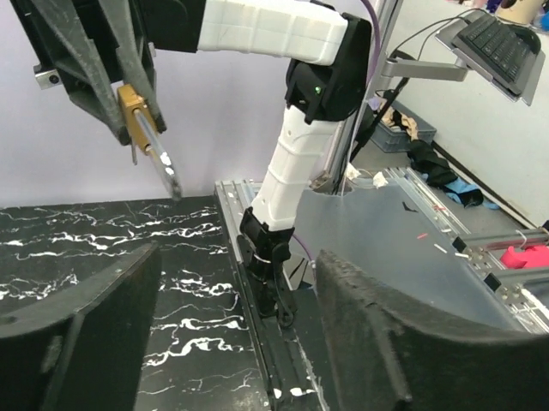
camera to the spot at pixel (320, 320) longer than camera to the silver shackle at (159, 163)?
yep

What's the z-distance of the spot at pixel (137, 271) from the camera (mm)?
114 mm

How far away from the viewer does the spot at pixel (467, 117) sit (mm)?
2626 mm

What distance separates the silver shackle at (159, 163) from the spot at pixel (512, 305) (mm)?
828 mm

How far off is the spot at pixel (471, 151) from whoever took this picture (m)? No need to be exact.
2.62 m

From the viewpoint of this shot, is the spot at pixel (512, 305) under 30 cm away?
nope

